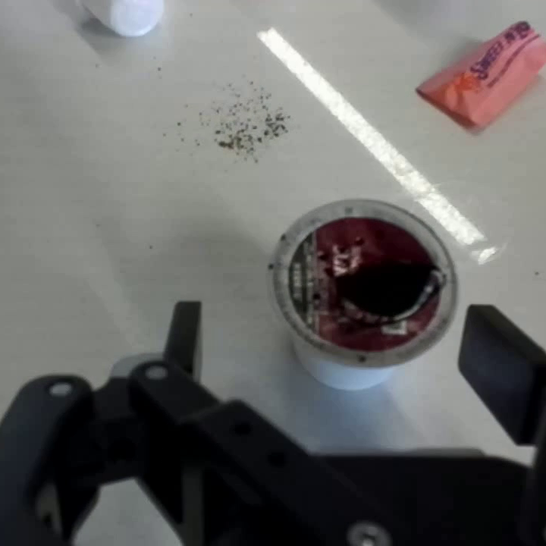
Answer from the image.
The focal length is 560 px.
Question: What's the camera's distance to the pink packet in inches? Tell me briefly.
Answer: The depth is 8.9 inches.

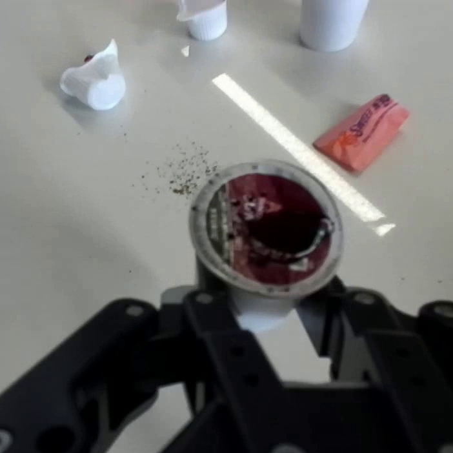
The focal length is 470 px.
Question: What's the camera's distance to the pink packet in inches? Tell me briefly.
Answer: The depth is 10.6 inches.

